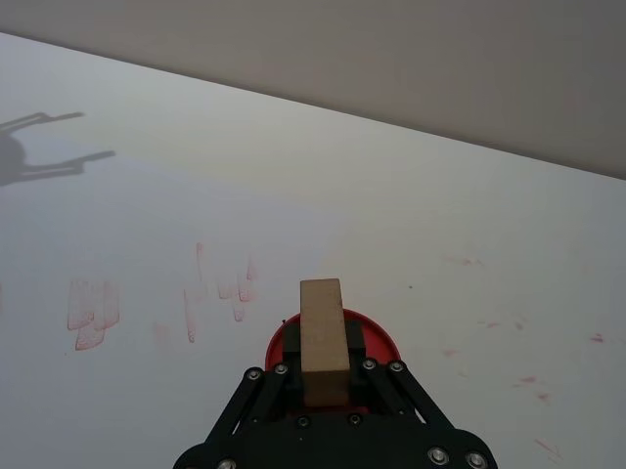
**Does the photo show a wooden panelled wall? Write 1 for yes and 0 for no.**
0

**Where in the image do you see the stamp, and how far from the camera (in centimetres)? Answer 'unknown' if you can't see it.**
<322, 323>, 14.0 cm

